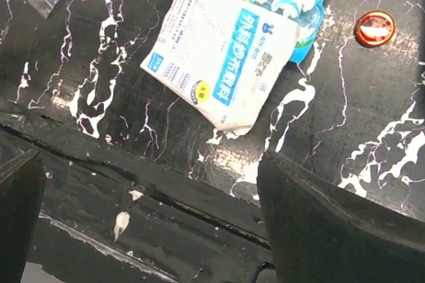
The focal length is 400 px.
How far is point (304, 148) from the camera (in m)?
0.318
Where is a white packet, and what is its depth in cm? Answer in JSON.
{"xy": [223, 53], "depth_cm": 30.8}
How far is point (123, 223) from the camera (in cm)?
37.7
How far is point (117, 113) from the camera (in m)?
0.373
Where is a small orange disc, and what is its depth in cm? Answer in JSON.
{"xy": [375, 28], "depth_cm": 29.2}
